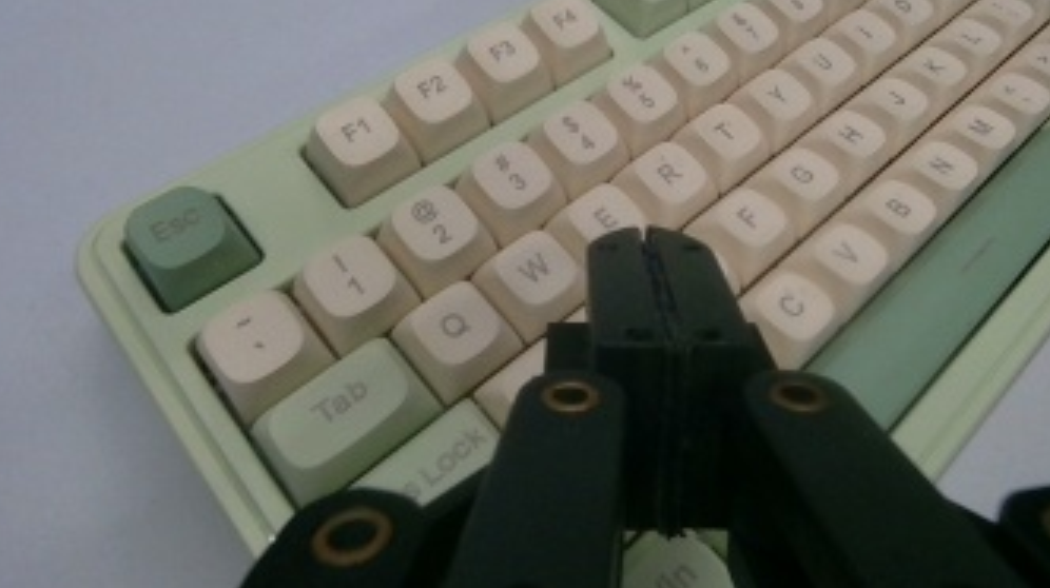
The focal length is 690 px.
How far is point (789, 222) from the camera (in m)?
0.146
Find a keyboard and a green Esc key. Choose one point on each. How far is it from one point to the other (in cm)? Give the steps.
Keyboard: pixel (887, 80), depth ≈ 17.2 cm
Green Esc key: pixel (191, 245), depth ≈ 12.4 cm
Offset across the image ≈ 15.4 cm
Depth offset = 17.2 - 12.4 = 4.8 cm
Distance = √(offset across the image² + depth offset²) = √(15.4² + 4.8²) = 16.1 cm
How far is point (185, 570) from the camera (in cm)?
12.8
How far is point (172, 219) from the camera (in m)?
0.125
